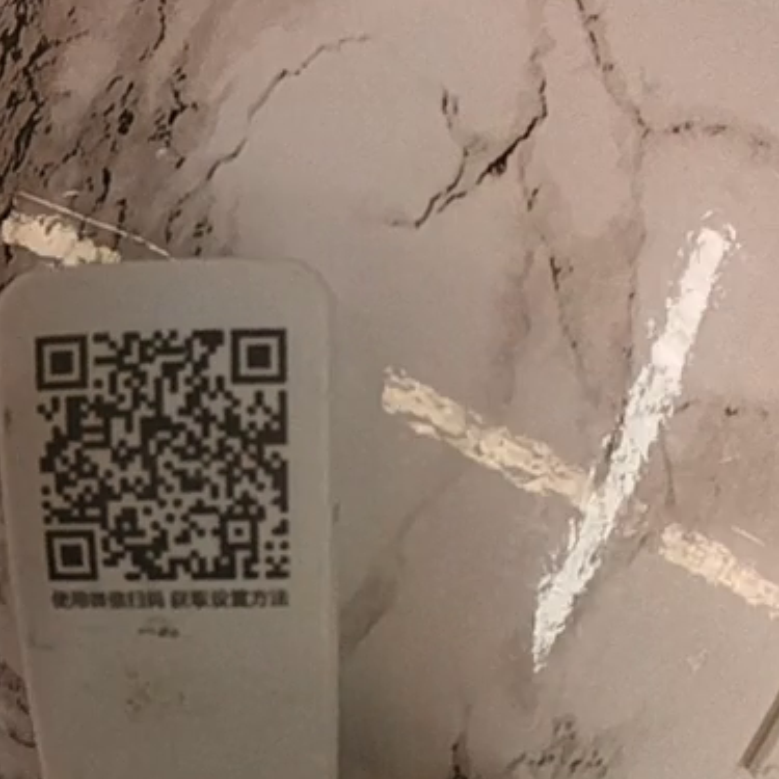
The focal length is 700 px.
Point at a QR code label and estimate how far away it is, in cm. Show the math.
Pixel: (165, 449)
Edges: (161, 331), (164, 581)
Span in pixels = √((164 − 161)² + (581 − 331)²) = 250 px
Real span ≈ 2.4 cm
Distance from the camera = focal length × real span / span in pixels = 700 × 2.4 / 250 = 6.7 cm
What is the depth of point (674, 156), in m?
0.081
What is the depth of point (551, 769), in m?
0.097
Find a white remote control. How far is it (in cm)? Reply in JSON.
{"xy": [165, 387], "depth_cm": 6.3}
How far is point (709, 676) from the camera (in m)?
0.094
